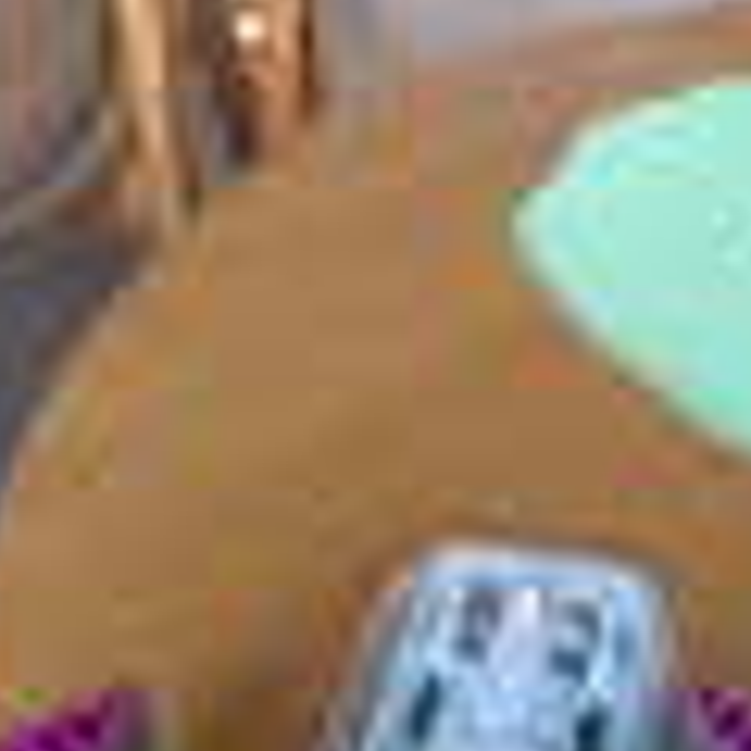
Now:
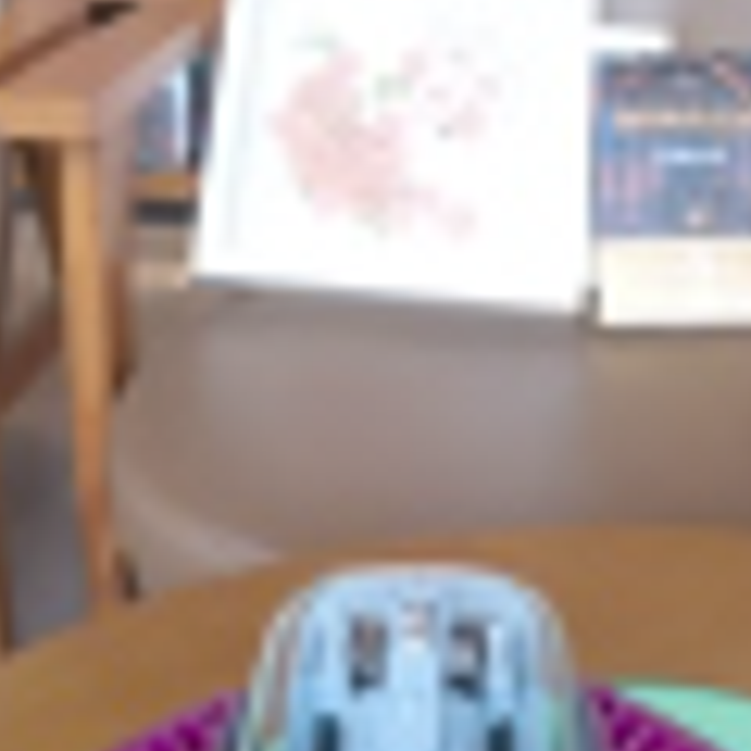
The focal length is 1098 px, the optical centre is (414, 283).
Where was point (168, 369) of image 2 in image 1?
out of view
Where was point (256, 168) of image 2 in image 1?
out of view
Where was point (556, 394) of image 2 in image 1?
out of view
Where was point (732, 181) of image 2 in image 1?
out of view
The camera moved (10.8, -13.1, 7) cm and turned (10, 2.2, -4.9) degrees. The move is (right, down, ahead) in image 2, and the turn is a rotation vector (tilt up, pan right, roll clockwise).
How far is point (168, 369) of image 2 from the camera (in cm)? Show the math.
Match in image 1: out of view, so can't triangulate
Depth by eye ≈ 72.8 cm
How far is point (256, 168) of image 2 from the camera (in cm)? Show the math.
Match in image 1: out of view, so can't triangulate
Depth by eye ≈ 82.8 cm
